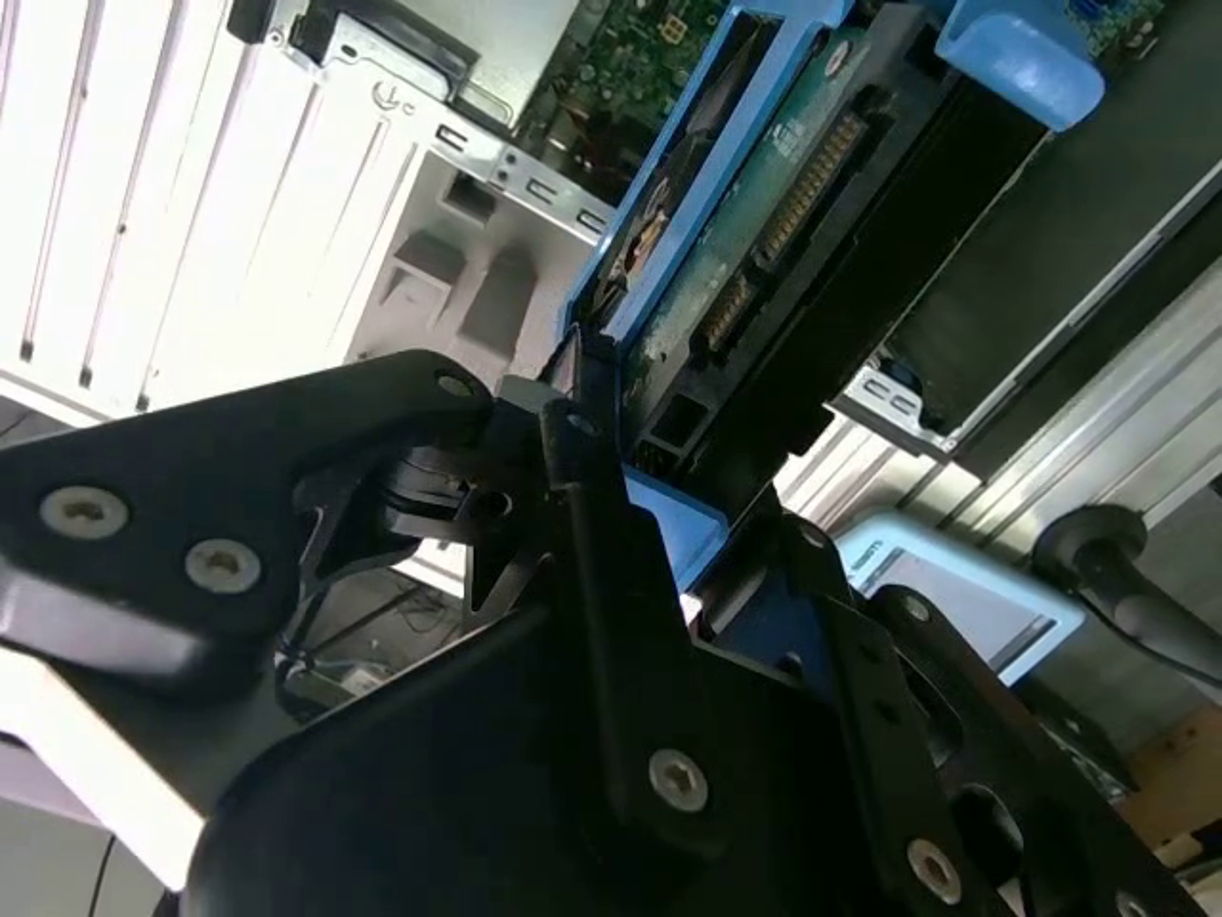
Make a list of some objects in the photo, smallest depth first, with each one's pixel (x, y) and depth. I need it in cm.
- green circuit board: [812, 134]; 11.2 cm
- green circuit board: [640, 58]; 39.9 cm
- blue framed tablet: [1012, 619]; 59.2 cm

